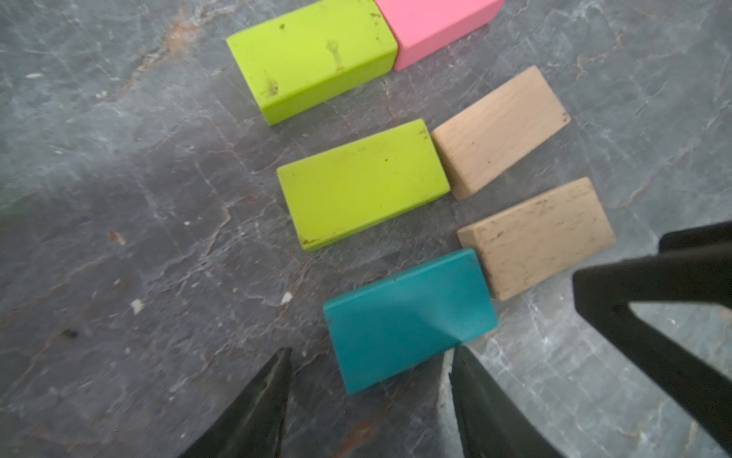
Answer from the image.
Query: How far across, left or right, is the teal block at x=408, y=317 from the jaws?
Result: For the teal block at x=408, y=317: 1.4 cm to the right.
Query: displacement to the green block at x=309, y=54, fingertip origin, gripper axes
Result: The fingertips need to go 2.3 cm to the left, 9.7 cm up and 5.3 cm forward.
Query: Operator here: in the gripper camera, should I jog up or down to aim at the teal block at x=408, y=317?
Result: It has to go up to point at the teal block at x=408, y=317.
